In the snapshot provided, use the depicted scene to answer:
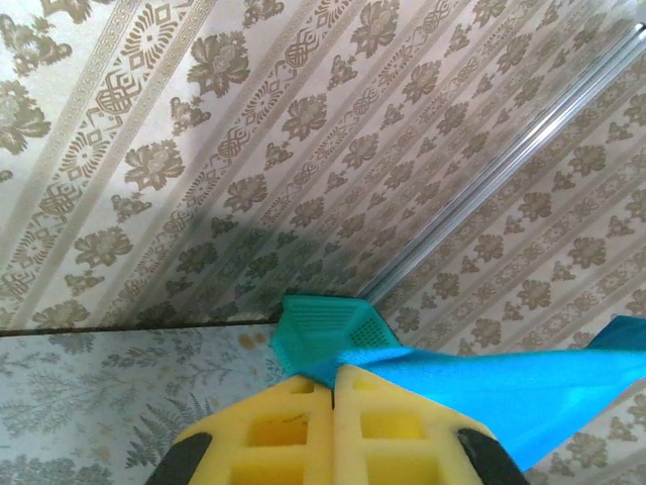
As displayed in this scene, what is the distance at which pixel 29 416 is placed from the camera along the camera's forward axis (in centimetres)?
44.6

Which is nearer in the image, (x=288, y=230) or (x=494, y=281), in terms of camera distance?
(x=288, y=230)

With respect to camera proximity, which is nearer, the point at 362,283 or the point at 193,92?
the point at 193,92

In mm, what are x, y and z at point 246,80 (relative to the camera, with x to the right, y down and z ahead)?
(-86, -176, 424)

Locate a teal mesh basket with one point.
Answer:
(323,327)

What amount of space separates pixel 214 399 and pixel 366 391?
2.058 feet

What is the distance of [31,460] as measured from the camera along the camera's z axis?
420mm

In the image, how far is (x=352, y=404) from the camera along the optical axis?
0.235 ft

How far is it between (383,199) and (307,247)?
0.572ft

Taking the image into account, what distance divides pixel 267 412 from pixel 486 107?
768 millimetres

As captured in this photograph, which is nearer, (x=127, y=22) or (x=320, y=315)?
(x=127, y=22)

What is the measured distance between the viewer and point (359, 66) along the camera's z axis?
0.49m

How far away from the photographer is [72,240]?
455 millimetres

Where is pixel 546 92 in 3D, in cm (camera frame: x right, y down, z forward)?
(44.7, -30.5, 79.0)

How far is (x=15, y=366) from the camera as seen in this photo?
1.554ft

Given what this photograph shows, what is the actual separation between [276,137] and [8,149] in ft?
0.91

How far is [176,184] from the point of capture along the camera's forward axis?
47.7 centimetres

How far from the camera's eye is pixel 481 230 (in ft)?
3.04
